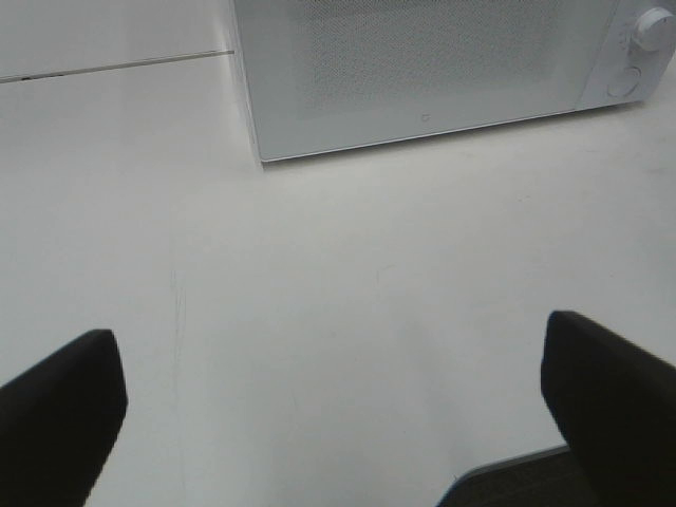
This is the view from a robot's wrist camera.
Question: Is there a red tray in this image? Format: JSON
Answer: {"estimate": false}

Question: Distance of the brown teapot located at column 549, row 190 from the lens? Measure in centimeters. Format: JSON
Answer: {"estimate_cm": null}

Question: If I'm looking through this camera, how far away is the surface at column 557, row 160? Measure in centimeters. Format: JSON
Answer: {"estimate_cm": 53.4}

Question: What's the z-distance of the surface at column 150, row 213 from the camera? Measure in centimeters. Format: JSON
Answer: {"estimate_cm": 50.0}

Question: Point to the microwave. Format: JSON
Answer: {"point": [423, 75]}

